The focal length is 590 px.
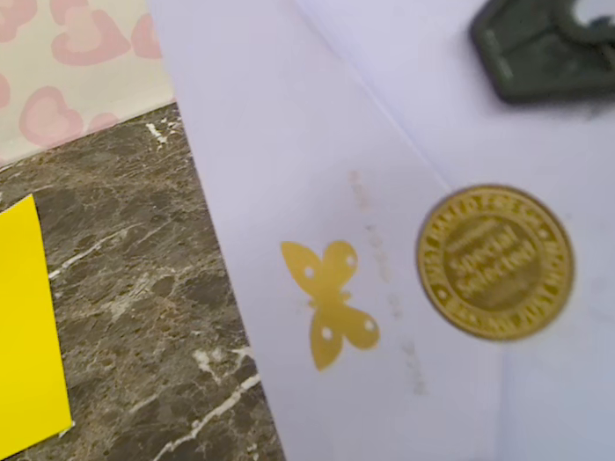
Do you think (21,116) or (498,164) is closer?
(498,164)

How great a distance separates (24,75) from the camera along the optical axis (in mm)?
515

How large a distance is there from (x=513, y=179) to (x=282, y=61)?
0.151ft

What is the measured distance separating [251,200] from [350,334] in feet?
0.10

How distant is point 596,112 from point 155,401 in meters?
0.31

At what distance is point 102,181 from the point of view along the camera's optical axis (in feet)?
1.61

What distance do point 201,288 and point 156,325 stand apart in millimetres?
38

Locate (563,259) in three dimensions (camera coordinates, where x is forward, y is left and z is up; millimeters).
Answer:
(95, -39, -4)

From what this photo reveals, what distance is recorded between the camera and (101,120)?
0.57m

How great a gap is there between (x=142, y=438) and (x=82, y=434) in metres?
0.04

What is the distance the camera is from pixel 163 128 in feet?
1.76

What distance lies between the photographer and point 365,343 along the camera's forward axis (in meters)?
0.11

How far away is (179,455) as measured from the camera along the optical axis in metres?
0.32

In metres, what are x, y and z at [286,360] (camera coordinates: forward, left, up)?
(0.118, 0.005, -0.023)

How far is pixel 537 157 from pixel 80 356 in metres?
0.34

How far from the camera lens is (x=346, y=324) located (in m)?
0.11

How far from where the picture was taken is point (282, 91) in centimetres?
11.2

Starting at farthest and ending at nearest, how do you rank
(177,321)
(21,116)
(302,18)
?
(21,116)
(177,321)
(302,18)

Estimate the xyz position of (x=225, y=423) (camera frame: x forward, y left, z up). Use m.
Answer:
(0.333, 0.047, -0.099)

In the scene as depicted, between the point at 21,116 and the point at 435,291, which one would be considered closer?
the point at 435,291

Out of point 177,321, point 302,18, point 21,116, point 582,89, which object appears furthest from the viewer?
point 21,116

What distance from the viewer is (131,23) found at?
0.53 m
